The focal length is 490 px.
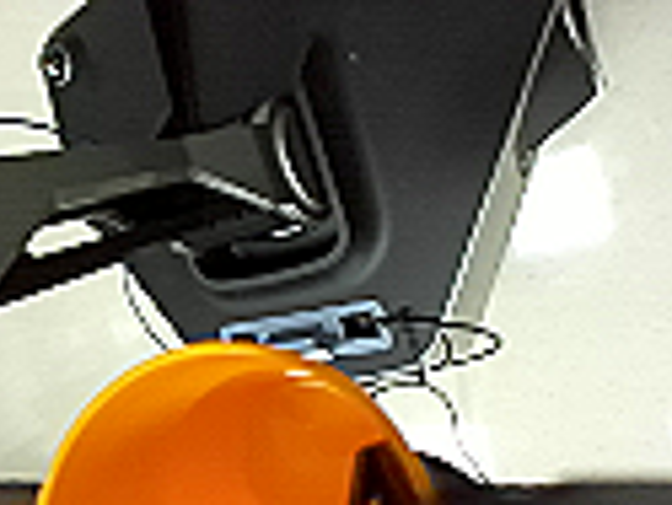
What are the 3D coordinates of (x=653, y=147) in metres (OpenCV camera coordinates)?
(0.409, -0.136, 0.638)

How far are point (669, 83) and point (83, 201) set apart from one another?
67.7 cm

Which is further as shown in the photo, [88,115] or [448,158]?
[88,115]

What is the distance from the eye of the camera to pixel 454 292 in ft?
1.471

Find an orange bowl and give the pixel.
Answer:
(233, 432)

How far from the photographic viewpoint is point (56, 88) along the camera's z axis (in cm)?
67.1

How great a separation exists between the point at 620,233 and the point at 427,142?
0.396 metres

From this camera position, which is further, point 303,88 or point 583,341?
point 583,341

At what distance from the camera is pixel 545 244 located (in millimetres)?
713

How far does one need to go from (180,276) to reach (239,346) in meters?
0.489

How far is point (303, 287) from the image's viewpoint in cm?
51.2

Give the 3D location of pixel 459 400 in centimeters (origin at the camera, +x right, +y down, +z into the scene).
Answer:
(20.9, 25.1, 82.8)

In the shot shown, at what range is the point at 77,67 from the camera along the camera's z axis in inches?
25.32

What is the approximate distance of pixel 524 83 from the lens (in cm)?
40.1

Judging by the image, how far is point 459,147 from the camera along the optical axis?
16.81 inches

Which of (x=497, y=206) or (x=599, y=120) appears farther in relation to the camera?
(x=599, y=120)

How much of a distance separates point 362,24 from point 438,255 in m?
0.226

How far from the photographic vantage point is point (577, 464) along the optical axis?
77.8 cm
